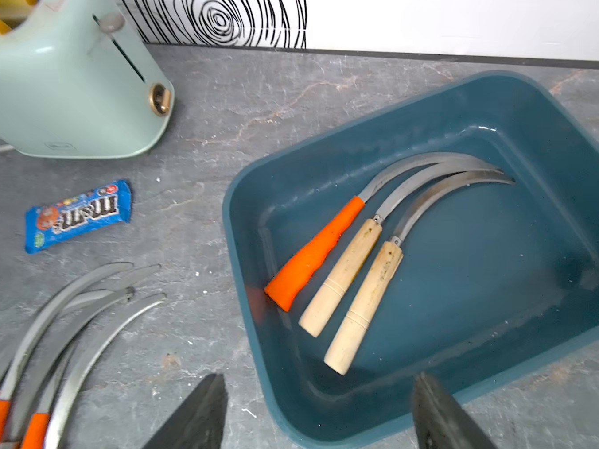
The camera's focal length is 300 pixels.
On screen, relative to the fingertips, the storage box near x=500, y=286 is higher.
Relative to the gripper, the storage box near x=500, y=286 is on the right.
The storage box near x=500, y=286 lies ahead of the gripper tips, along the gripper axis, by 17.9 cm.
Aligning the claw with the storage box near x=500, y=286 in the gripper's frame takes 18.0 cm to the right and 10.1 cm down.
